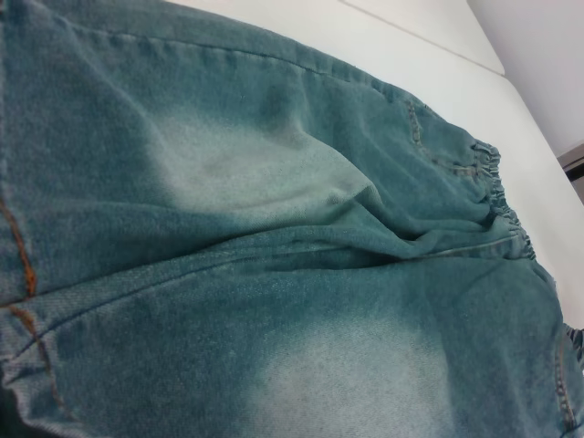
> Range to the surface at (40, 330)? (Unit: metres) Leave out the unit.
0.184
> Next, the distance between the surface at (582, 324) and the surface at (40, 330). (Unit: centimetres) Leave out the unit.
54.9
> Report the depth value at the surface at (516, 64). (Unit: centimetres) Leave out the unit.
88.6
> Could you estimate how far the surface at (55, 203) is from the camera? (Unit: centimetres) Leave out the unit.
21.3
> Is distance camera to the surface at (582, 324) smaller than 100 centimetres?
Yes
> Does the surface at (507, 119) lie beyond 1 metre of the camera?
No
